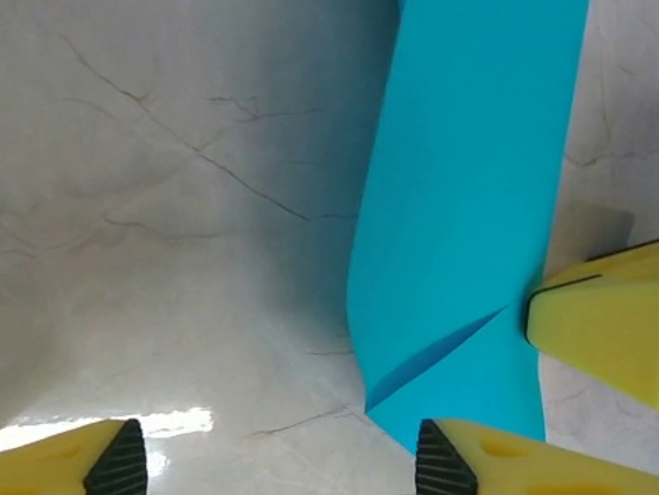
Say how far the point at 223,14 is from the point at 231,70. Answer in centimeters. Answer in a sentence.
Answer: In the real scene, the point at 223,14 and the point at 231,70 are separated by 1.0 centimeters, point to point.
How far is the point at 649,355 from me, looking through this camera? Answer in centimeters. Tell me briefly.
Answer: The depth at the point at 649,355 is 15.2 centimeters.
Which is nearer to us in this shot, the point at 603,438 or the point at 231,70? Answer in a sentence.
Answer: In this photo, of the point at 603,438 and the point at 231,70, the one closer to the camera is the point at 231,70.
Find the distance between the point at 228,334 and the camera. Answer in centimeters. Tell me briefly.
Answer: The point at 228,334 is at a depth of 12.4 centimeters.
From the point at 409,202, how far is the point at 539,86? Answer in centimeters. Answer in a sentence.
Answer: In the real scene, the point at 409,202 and the point at 539,86 are separated by 4.6 centimeters, point to point.
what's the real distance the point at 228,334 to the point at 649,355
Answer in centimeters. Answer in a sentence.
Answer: The distance of the point at 228,334 from the point at 649,355 is about 10.3 centimeters.
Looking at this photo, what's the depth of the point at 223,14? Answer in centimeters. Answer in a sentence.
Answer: The distance from the camera to the point at 223,14 is 10.8 centimeters.
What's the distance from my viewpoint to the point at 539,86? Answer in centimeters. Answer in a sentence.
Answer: Measured from the camera, the point at 539,86 is 14.5 centimeters away.
